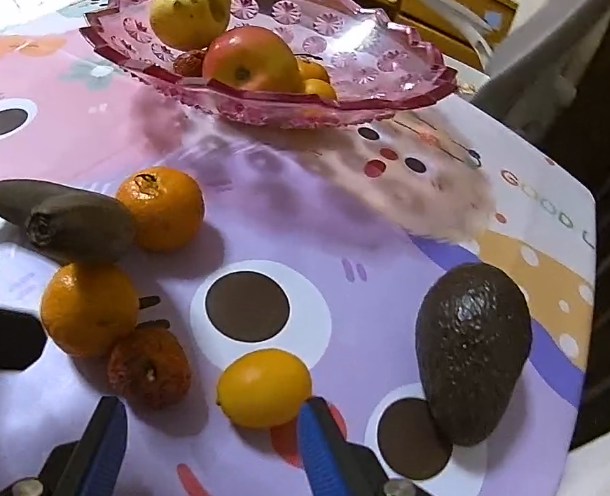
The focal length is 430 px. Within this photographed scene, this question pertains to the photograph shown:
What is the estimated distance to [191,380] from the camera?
6.67 inches

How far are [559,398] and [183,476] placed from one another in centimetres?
21.1

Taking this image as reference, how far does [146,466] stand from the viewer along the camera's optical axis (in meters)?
0.14

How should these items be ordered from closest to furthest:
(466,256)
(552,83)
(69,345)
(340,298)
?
(69,345), (340,298), (466,256), (552,83)

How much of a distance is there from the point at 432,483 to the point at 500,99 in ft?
1.69

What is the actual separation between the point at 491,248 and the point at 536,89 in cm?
37.6

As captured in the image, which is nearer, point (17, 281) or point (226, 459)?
point (226, 459)

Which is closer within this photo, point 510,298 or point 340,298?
point 510,298

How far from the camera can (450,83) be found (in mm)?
266

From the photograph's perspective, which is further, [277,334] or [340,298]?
[340,298]

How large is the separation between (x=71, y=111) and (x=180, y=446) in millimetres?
261

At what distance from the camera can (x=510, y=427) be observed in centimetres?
19.1

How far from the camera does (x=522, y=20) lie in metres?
0.78

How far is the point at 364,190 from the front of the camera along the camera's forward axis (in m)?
0.28

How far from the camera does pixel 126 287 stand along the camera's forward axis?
0.519 feet

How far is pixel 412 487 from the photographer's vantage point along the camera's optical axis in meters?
0.08

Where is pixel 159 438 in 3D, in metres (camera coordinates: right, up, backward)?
(-0.055, -0.075, -0.149)

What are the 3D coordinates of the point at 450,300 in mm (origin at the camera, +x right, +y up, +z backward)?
(65, -21, -180)

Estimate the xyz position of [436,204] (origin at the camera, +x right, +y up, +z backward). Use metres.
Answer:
(0.094, 0.032, -0.292)

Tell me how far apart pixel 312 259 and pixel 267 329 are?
52mm

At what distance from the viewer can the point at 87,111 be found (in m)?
0.28

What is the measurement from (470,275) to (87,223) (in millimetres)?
159

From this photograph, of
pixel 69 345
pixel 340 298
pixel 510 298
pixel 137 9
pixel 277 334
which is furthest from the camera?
pixel 137 9
